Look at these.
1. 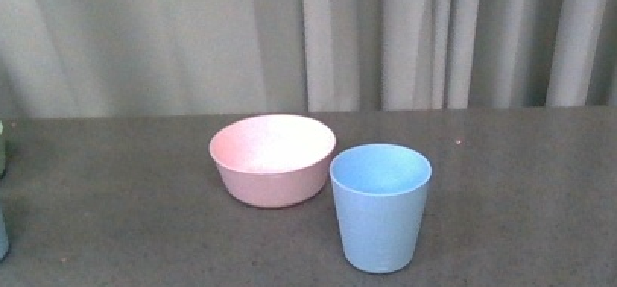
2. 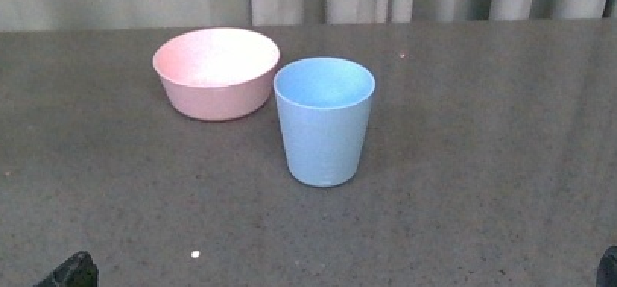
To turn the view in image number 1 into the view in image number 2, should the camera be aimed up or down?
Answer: down
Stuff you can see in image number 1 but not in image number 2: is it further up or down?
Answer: up
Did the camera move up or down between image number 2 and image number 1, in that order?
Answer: up
